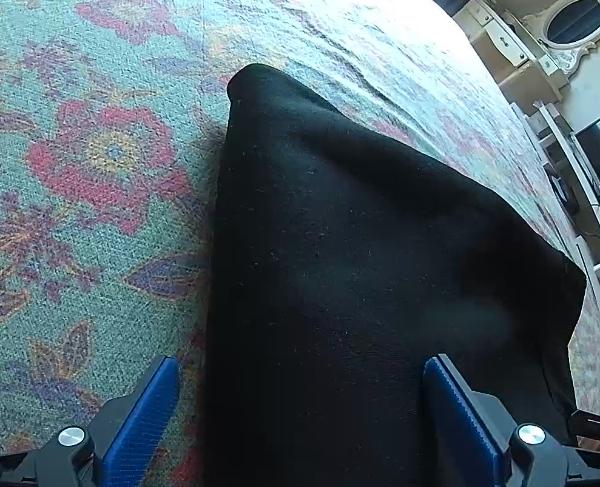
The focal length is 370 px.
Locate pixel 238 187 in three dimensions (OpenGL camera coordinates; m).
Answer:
(-0.026, 0.023, -0.153)

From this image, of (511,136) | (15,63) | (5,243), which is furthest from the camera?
(511,136)

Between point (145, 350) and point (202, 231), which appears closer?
point (145, 350)

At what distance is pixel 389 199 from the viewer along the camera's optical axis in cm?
18.6

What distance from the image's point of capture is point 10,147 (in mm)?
121

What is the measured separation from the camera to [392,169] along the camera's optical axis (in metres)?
0.189

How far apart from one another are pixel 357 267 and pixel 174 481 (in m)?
0.111

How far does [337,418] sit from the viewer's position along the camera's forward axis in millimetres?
113

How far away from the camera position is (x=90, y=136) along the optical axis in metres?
0.149

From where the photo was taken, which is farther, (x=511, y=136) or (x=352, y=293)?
(x=511, y=136)

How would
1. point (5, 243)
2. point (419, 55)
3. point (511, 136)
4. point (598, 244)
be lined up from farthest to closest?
point (598, 244), point (511, 136), point (419, 55), point (5, 243)

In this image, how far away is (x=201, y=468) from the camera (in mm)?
116

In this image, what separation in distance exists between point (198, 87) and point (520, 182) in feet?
2.017

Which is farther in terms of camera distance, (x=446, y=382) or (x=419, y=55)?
(x=419, y=55)

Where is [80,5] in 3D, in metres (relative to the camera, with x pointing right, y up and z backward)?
(-0.148, 0.165, -0.181)

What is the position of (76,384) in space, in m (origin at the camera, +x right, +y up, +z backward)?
(-0.077, -0.048, -0.104)

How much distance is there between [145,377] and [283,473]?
53 millimetres

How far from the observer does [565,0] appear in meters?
2.073

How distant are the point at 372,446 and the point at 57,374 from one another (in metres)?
0.112

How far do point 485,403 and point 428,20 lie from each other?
112.0 cm

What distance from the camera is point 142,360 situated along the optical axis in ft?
0.404

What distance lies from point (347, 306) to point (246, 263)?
0.041m

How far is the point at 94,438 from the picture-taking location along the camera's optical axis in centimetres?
6.9
